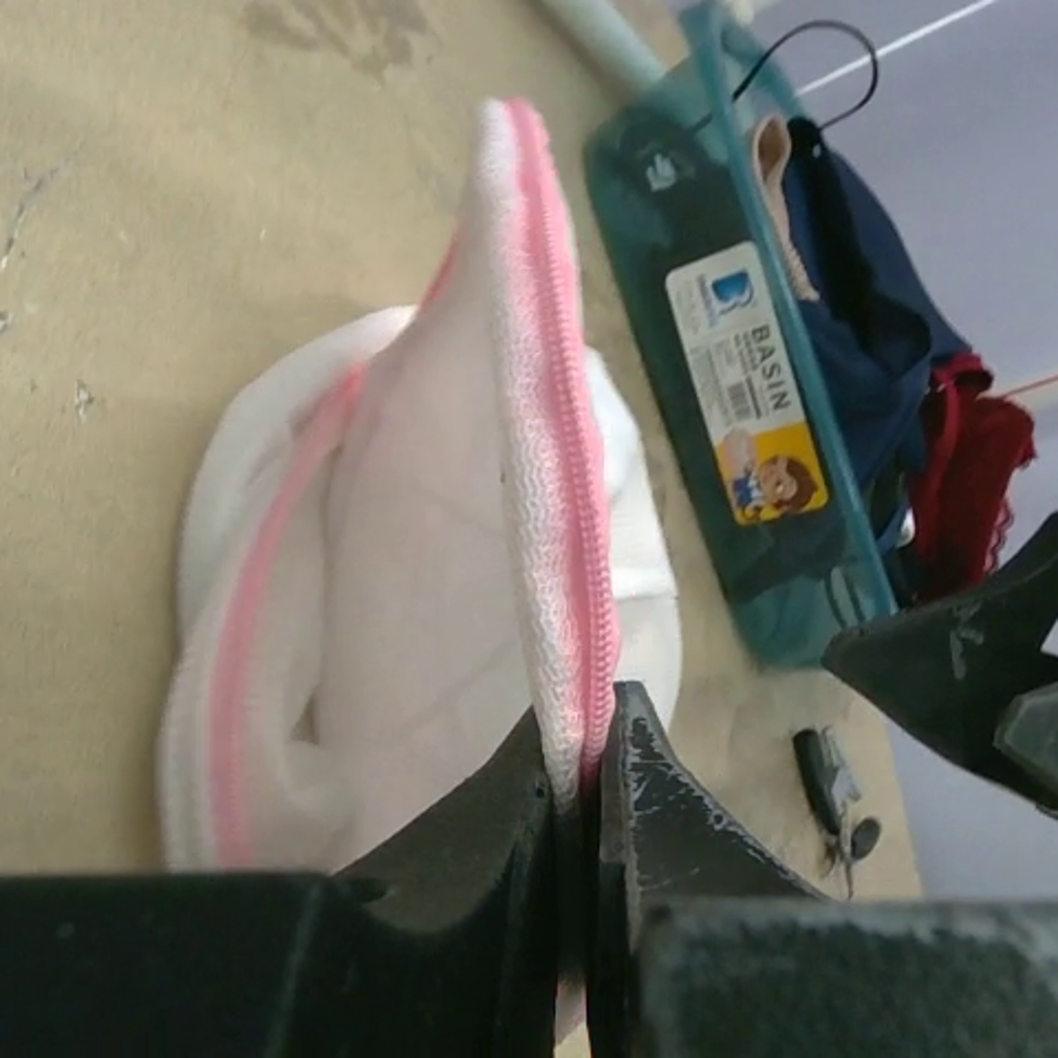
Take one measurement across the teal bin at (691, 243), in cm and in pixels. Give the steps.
True size ≈ 28.9 cm
Opposite edges: (677, 66), (794, 666)
Apparent size = √((794 − 677)² + (666 − 66)²) = 611 px
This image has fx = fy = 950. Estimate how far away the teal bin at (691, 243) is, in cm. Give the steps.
Depth = focal length × true size / apparent size = 950 × 28.9 / 611 = 44.9 cm
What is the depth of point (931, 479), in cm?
50.7
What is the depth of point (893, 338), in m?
0.455
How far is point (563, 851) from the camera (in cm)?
9.8
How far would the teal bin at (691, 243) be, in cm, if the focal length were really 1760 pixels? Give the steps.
Depth = focal length × true size / apparent size = 1760 × 28.9 / 611 = 83.2 cm
